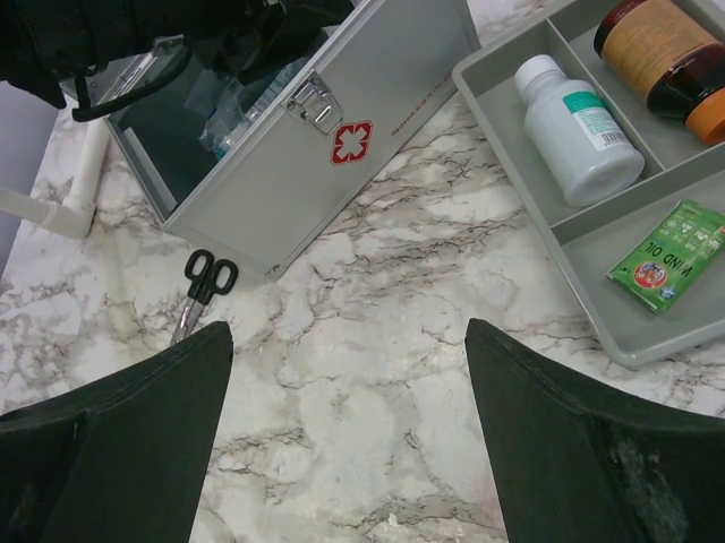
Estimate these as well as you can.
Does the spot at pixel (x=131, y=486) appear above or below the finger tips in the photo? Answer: below
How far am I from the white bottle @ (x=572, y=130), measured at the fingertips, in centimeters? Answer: approx 19.6 centimeters
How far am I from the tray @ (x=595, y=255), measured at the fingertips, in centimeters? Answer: approx 19.7 centimeters
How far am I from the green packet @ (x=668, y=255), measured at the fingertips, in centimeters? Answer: approx 19.3 centimeters
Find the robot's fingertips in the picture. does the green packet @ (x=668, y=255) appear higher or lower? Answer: higher
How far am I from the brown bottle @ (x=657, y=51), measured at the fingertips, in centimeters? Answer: approx 24.8 centimeters
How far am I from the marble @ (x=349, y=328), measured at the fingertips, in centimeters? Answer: approx 19.2 centimeters
